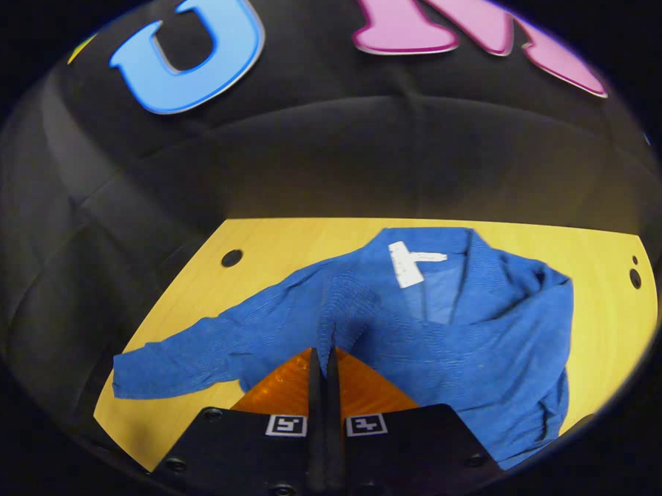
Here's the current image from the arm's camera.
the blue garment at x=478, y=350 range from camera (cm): 20.5
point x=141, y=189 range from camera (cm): 47.9
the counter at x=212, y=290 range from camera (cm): 39.5
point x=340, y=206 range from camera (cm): 43.8
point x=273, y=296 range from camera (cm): 35.2
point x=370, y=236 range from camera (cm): 41.0
